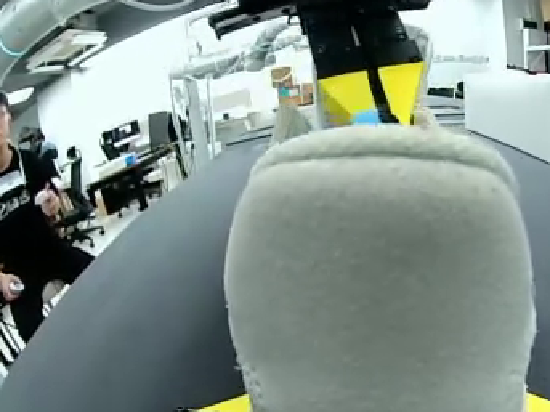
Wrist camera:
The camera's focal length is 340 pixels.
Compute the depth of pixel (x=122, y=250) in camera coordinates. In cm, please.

43.0 centimeters.

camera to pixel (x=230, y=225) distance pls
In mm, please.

397 millimeters.

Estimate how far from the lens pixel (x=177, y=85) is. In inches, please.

80.3 inches.

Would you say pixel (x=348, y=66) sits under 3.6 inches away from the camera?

No.

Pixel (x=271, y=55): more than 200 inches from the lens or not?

No.

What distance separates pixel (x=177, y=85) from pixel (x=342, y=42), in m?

2.144 meters.

